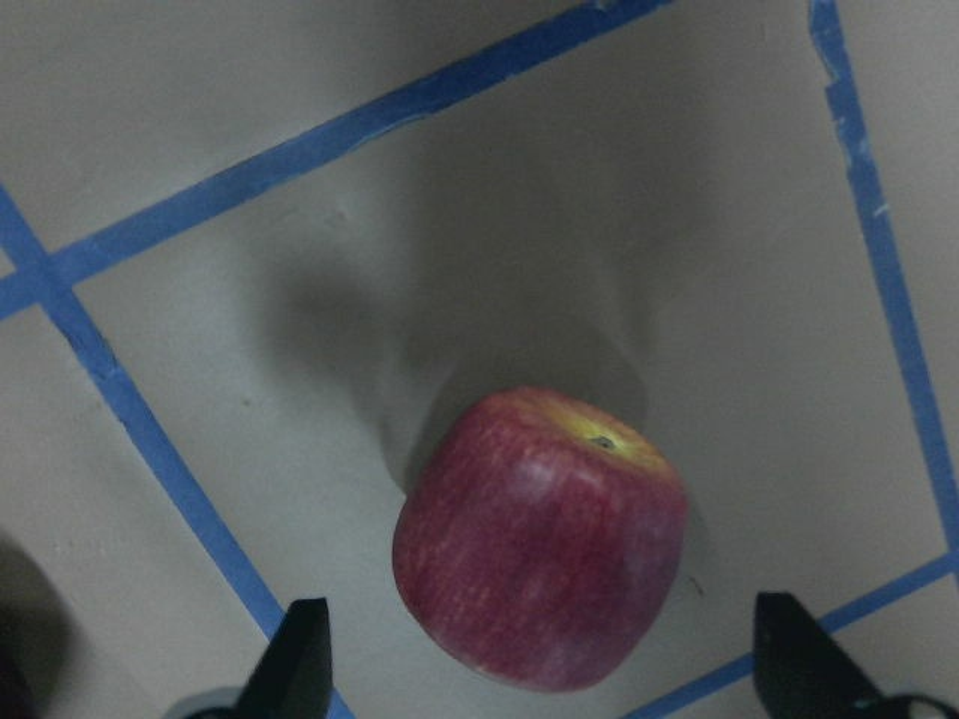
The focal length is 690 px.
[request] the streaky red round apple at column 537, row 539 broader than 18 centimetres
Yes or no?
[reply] no
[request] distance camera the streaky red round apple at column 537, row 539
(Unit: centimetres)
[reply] about 17.2 centimetres
